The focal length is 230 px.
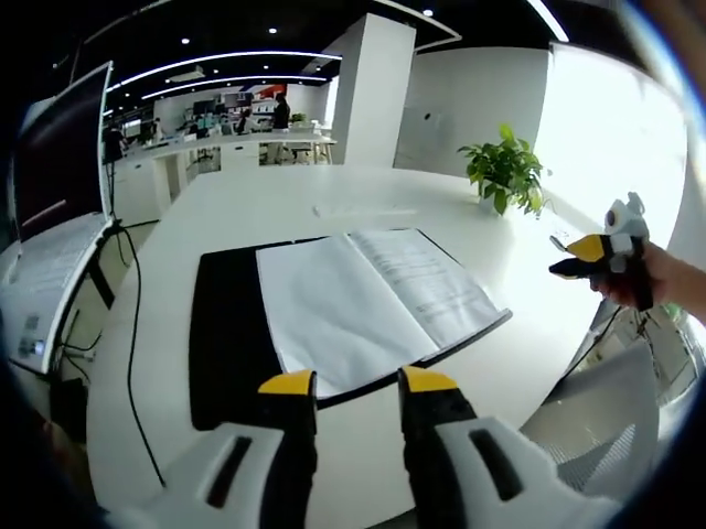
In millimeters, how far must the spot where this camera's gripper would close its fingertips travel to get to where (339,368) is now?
139

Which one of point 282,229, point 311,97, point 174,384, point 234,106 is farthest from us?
point 311,97

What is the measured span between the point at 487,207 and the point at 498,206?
3.25 inches

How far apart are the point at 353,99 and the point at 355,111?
166mm

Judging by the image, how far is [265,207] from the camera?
0.570m

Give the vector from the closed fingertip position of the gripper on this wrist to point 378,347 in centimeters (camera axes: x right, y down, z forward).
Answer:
(2.4, 4.2, 15.1)

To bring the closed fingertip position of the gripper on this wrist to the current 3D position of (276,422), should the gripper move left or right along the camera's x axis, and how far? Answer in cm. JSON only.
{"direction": "left", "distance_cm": 3.0}

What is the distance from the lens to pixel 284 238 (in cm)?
45.5

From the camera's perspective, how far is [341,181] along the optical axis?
85.0 cm

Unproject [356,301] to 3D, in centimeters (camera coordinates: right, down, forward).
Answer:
(0.1, 5.2, 32.7)

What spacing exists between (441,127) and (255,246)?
3.317m

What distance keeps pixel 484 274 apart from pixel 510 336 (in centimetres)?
16.9

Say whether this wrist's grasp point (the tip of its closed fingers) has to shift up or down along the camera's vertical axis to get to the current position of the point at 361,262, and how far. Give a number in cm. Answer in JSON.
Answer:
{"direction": "up", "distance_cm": 6.1}

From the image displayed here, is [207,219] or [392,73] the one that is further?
[392,73]

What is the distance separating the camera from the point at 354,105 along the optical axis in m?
2.349

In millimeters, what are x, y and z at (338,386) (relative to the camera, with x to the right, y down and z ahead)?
(-19, 129, 222)

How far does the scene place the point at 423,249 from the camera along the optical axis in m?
0.471

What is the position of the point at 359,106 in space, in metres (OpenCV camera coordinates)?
(0.038, -1.941, 2.377)

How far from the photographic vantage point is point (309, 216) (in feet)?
1.806

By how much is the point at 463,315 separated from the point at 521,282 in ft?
0.817

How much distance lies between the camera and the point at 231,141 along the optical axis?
6.247 ft

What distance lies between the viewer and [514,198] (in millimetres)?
772

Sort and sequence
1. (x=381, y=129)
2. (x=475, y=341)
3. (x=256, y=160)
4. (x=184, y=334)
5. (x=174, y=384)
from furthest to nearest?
(x=381, y=129)
(x=256, y=160)
(x=475, y=341)
(x=184, y=334)
(x=174, y=384)

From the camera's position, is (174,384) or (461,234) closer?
(174,384)

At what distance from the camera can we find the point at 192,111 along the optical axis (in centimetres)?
359.8

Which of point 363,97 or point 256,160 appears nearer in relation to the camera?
point 256,160

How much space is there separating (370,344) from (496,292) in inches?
11.44
